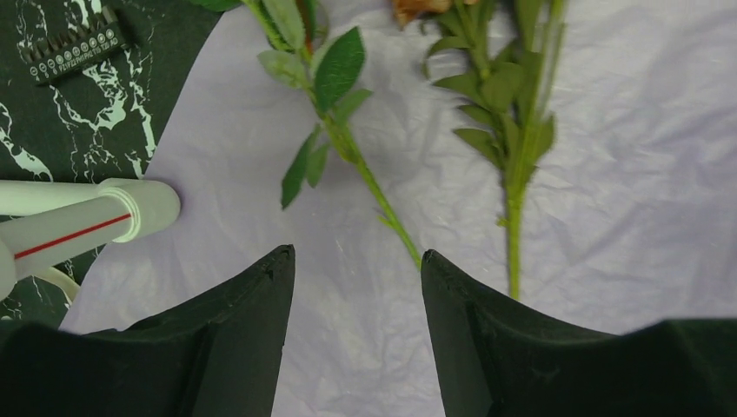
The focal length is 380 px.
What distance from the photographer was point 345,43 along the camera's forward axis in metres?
0.18

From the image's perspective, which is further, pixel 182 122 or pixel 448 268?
pixel 182 122

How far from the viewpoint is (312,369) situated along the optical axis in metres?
0.29

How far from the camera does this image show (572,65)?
0.21 metres

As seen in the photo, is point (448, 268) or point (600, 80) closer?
point (448, 268)

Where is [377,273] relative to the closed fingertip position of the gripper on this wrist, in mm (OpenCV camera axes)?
(13, 24, 109)

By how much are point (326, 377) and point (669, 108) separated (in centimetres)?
28.5

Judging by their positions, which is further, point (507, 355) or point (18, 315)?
point (18, 315)

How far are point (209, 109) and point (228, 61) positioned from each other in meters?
0.03

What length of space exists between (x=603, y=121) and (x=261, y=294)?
21.2 centimetres

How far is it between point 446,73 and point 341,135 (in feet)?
0.23

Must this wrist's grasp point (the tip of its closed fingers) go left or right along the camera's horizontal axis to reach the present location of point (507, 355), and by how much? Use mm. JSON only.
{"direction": "right", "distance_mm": 27}

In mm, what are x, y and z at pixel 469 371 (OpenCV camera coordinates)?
(24, 36, 84)

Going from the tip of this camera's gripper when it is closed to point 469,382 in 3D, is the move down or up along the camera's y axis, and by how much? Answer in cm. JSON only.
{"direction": "down", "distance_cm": 2.1}

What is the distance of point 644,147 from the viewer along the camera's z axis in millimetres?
213

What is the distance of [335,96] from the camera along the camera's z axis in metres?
0.18

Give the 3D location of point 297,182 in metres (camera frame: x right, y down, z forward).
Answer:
(-0.031, -0.014, 0.180)

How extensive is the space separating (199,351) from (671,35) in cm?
26.0

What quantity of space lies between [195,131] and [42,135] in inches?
4.69

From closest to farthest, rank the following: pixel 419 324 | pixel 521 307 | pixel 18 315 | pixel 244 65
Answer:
pixel 521 307 → pixel 244 65 → pixel 419 324 → pixel 18 315

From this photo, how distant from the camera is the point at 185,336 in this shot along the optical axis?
0.06 meters

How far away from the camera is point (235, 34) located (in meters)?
0.23

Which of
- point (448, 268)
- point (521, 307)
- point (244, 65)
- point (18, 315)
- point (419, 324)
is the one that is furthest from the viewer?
point (18, 315)

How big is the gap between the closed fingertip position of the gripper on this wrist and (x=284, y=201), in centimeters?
5.0

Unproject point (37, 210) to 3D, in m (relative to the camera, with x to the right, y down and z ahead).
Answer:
(-0.212, -0.001, 0.243)

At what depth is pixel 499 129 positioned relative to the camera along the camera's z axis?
0.21 metres

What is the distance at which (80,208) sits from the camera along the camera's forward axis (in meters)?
0.19
